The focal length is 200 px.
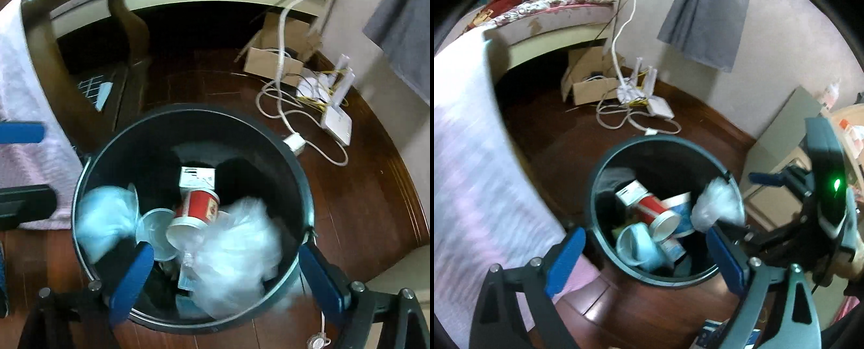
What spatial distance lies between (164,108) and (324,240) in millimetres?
424

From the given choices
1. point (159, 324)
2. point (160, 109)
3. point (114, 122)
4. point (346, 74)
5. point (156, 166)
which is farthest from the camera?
point (346, 74)

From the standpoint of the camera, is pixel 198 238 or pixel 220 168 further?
pixel 220 168

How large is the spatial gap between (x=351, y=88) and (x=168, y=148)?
74.8 cm

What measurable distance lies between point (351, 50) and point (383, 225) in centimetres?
65.8

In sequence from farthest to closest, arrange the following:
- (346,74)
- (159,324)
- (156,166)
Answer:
(346,74) > (156,166) > (159,324)

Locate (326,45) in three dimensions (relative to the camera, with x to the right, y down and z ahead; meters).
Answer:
(0.493, -0.603, 0.667)

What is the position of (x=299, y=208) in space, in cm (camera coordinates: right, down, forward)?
(8.3, 3.2, 18.2)

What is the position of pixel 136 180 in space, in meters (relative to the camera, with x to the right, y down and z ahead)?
(-0.115, 0.007, 0.277)

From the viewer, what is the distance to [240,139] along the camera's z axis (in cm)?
25.0

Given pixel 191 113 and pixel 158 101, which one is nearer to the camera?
pixel 191 113

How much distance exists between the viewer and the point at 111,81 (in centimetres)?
53.1

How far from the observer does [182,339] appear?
0.954 ft

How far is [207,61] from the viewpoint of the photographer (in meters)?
0.723

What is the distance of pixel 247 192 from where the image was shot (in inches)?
12.13

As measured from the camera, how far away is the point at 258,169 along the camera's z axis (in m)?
0.256

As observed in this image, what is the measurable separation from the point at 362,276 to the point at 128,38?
943mm

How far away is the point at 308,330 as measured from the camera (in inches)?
11.52

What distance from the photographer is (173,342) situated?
28.6 cm

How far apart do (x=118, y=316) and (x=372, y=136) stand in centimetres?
78.3

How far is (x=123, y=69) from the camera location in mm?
560

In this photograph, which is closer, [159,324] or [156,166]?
[159,324]

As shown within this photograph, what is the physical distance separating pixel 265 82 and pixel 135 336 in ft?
2.740
